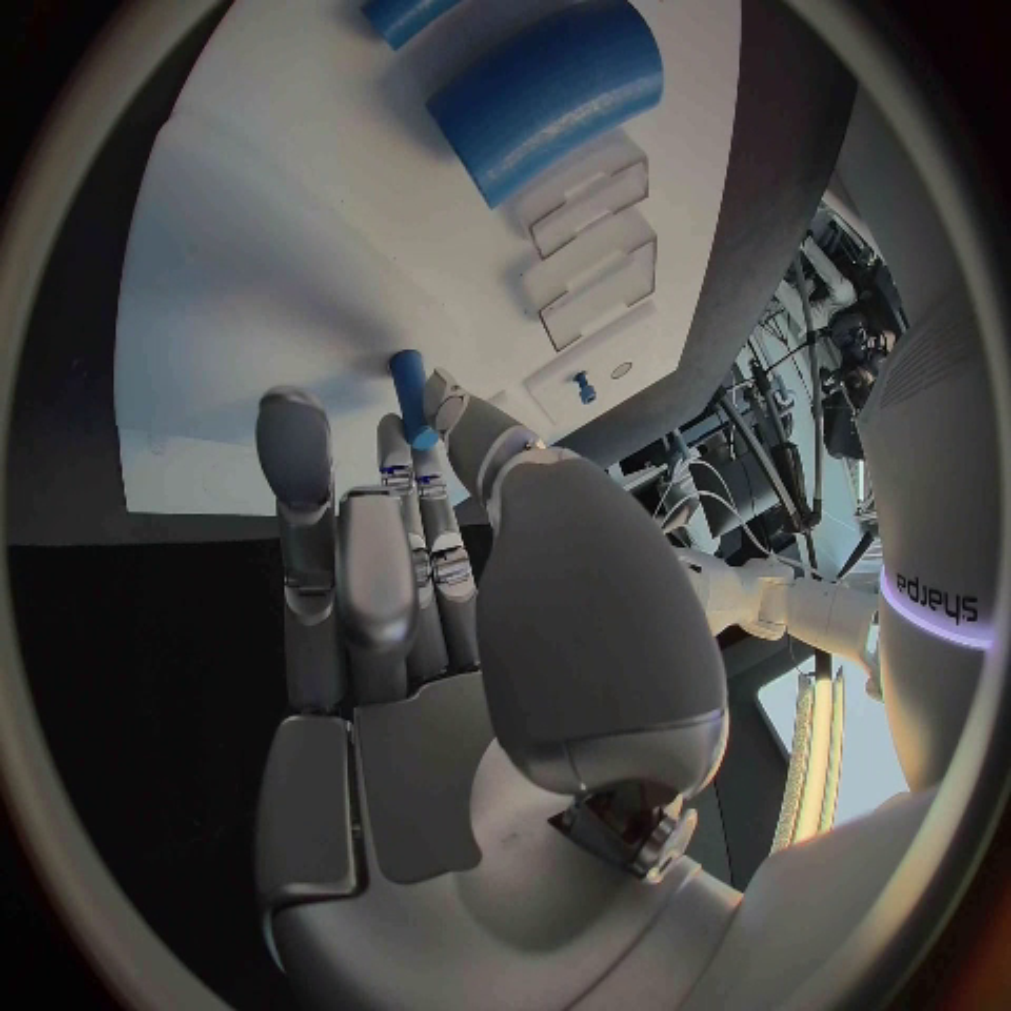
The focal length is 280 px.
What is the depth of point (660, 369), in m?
0.283
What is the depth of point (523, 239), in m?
0.109
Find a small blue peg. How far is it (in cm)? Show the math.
Position in the image: (409, 399)
Edge pixels: (402, 350), (426, 449)
Span in the image = √((426 - 402)² + (449 - 350)²) = 102 px
True span ≈ 4.4 cm
Distance from the camera = focal length × true span / span in the image = 280 × 4.4 / 102 = 12.1 cm
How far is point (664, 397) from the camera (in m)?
0.386
